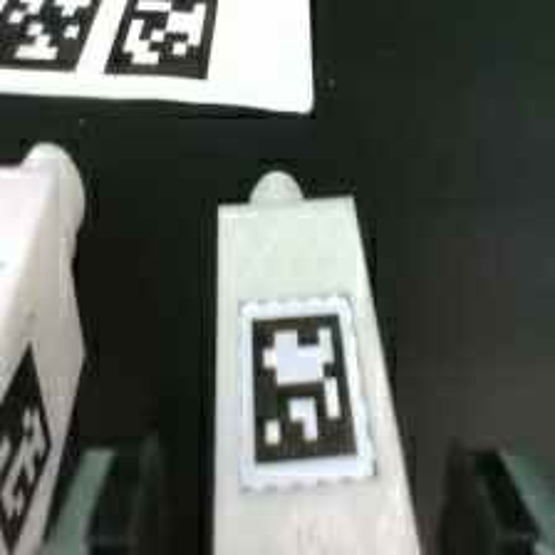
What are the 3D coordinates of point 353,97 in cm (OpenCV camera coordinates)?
(3.3, -4.6, 18.3)

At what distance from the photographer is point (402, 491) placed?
70 mm

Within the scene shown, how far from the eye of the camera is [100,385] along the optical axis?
11.8 centimetres

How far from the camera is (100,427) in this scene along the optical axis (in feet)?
0.37

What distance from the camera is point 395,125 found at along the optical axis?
0.18m

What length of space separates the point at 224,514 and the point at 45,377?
59mm

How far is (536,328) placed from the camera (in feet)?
0.43

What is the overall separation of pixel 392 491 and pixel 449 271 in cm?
8.4

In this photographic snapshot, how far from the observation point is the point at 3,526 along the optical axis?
0.273 ft

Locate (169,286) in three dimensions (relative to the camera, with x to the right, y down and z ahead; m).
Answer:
(-0.038, 0.003, 0.134)

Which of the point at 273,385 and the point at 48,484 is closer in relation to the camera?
the point at 273,385

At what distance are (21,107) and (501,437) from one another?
19.8 cm

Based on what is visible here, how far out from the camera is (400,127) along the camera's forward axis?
0.17 meters

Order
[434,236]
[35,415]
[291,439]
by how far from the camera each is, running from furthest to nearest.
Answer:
[434,236], [35,415], [291,439]

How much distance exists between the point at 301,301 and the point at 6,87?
0.538ft

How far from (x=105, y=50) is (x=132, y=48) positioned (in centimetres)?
1.3

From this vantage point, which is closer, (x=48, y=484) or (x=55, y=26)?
(x=48, y=484)

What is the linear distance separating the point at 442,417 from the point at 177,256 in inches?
3.63

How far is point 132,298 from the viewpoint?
0.430ft

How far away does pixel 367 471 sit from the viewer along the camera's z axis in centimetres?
7.2

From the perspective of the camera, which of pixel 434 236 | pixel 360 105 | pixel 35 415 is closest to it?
pixel 35 415

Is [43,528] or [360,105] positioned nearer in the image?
[43,528]

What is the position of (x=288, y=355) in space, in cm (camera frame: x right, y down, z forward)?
(0.2, 1.0, 8.2)
